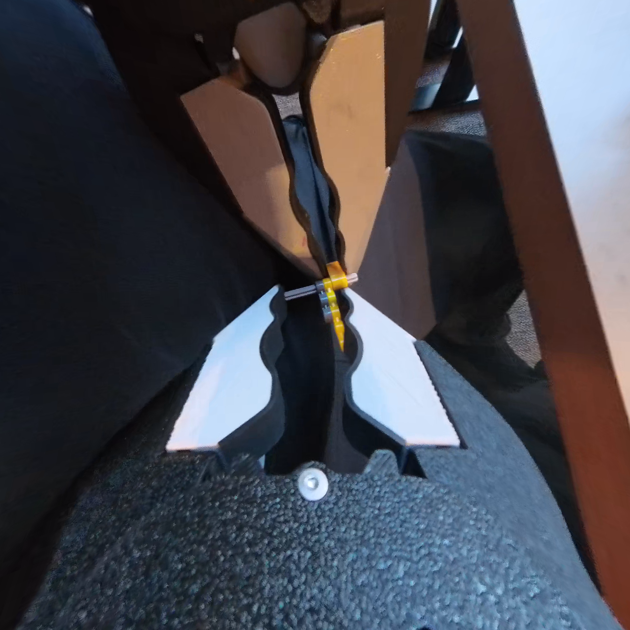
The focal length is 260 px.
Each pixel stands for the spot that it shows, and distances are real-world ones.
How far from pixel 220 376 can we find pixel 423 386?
2.39 inches

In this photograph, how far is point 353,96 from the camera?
8.6 cm

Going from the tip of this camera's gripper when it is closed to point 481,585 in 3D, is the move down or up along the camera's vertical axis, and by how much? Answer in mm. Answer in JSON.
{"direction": "down", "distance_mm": 55}

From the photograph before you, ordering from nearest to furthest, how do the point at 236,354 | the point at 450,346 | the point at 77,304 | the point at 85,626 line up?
the point at 85,626, the point at 77,304, the point at 236,354, the point at 450,346

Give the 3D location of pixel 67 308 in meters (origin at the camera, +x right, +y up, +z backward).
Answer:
(-0.059, 0.002, -0.064)

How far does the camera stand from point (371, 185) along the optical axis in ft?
0.35

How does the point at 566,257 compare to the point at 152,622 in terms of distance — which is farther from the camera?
the point at 566,257

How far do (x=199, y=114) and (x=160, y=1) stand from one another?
24mm

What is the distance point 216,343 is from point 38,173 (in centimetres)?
6.3

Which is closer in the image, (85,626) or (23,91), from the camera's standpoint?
(85,626)

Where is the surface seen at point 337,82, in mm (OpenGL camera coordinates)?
(7, 73, -83)

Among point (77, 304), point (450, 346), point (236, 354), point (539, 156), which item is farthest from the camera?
point (450, 346)

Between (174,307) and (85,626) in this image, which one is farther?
(174,307)

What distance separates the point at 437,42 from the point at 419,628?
46.76 inches

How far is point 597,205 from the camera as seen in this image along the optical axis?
100mm

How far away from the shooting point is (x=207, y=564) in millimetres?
42

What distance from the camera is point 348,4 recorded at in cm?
7.2

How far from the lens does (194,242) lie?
0.11 metres

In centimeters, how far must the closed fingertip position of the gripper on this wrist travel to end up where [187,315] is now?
7.1

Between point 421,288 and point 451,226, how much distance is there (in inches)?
2.32

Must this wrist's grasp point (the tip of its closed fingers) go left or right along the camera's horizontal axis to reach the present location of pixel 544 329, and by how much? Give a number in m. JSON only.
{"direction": "right", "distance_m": 0.103}

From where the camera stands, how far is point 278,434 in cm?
7.8

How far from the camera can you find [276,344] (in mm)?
103

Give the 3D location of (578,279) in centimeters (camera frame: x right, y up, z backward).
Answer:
(10.0, 1.3, -10.1)

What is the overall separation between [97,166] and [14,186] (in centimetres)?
2.1

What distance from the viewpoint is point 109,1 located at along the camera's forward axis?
6.8 cm

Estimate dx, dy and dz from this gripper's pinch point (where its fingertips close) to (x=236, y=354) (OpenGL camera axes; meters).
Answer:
(-0.026, -0.027, 0.064)
